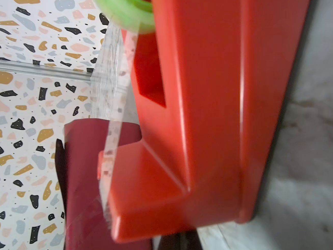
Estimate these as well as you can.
Input: Work out how far the green roll seen at (120, 1) is from the camera's viewpoint.
Output: About 0.053 m
Input: Is the spot at pixel (80, 145) nearer to the point the photo was taken from than the spot at pixel (82, 22)? Write 1 for yes and 0 for no.
Output: 1
Input: Distance of the spot at pixel (71, 104) from the lens?
Output: About 0.799 m
Input: Compute the depth of the spot at pixel (30, 155) in camera coordinates.
Output: About 0.720 m
Input: Let me check the distance from the green roll seen at (120, 1) to the spot at pixel (31, 193).
Output: About 0.863 m
